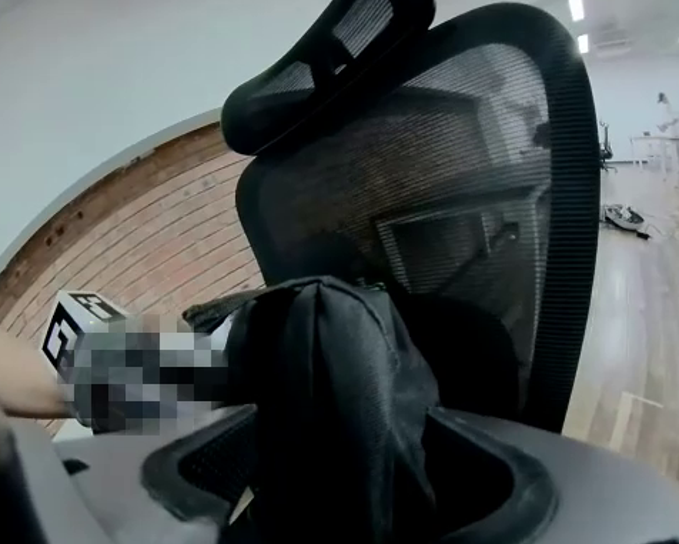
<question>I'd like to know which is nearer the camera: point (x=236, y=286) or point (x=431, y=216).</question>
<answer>Pretty sure it's point (x=431, y=216).</answer>
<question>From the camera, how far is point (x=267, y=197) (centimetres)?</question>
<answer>Looks like 34.7 cm.</answer>
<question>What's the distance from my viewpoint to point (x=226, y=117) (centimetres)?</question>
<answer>29.7 cm, roughly.</answer>
